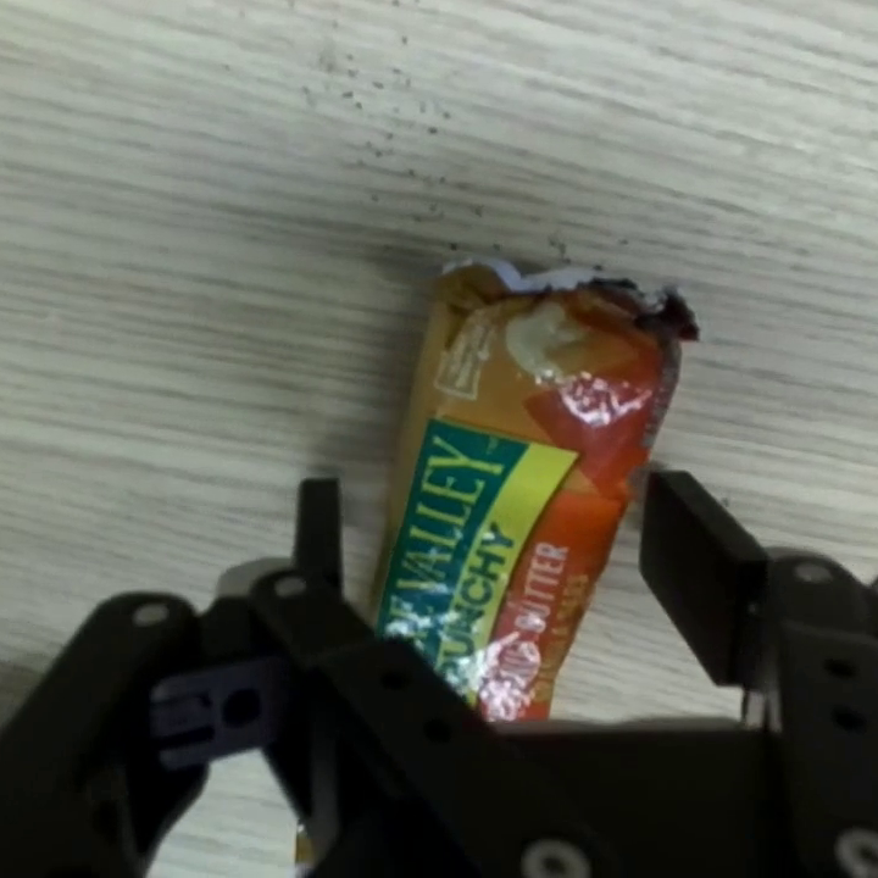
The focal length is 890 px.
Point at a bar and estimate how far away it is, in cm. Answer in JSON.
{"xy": [516, 494], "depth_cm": 14.7}
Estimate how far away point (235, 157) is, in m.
0.160
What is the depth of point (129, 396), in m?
0.174
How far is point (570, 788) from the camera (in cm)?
8.6
